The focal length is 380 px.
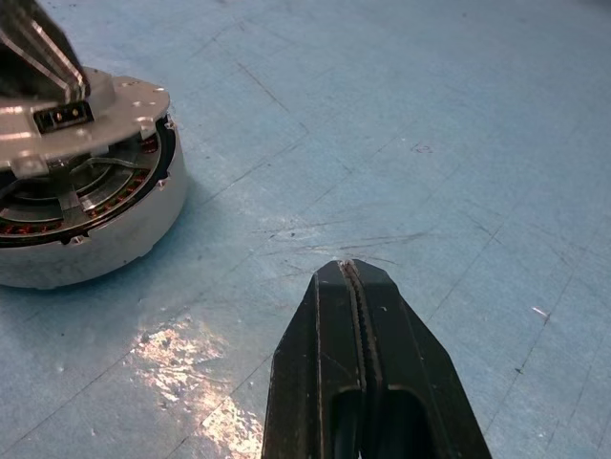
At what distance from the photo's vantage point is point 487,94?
0.896 ft

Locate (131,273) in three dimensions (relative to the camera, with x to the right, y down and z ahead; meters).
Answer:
(-0.071, 0.018, 0.157)

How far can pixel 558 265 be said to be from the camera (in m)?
0.189

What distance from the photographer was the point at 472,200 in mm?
209

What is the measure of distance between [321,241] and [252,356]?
0.061 meters

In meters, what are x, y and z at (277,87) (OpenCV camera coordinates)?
(-0.015, -0.093, 0.247)

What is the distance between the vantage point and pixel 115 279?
0.506 feet

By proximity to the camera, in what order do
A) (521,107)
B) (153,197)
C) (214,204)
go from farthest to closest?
(521,107)
(214,204)
(153,197)

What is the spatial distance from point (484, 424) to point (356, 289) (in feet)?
0.325

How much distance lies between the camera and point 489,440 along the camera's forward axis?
134 millimetres

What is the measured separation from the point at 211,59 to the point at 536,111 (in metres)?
0.234

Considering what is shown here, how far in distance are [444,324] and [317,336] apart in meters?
0.110

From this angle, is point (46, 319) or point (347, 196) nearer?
point (46, 319)

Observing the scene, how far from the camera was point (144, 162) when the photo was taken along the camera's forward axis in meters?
0.148

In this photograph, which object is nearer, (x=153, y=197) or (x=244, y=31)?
(x=153, y=197)

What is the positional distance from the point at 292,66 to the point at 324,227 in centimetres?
14.0

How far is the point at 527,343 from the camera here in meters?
0.161

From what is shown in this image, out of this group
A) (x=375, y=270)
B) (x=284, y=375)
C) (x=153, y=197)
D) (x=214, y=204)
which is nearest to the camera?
(x=284, y=375)

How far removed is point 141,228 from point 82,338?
1.82 inches

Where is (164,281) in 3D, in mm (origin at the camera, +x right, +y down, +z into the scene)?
(-57, 22, 156)

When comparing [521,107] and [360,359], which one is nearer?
[360,359]

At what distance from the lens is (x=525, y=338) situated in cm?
16.2

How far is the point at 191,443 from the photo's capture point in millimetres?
123
